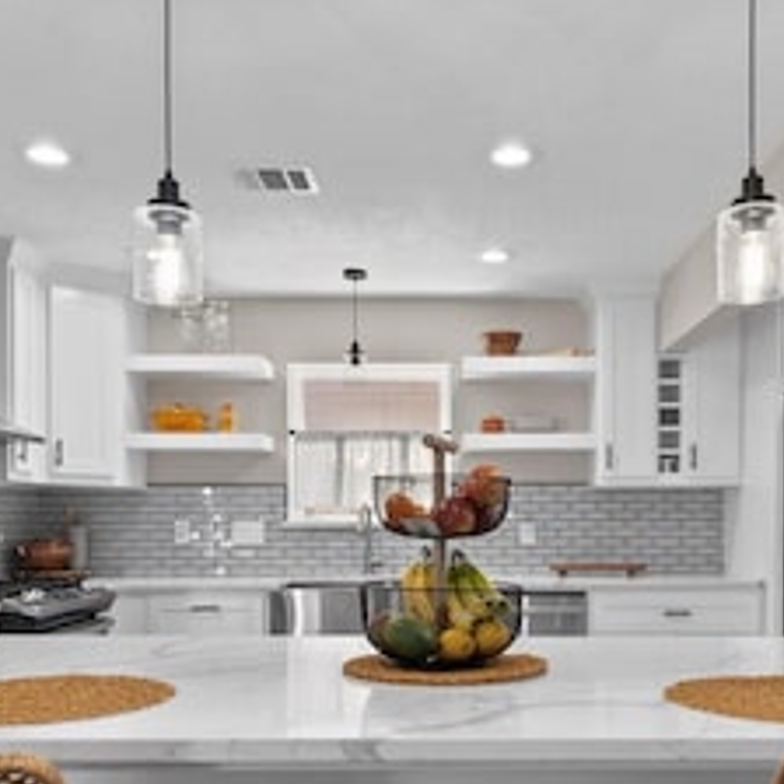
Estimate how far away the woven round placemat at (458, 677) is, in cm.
185.4
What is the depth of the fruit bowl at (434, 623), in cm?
184.7
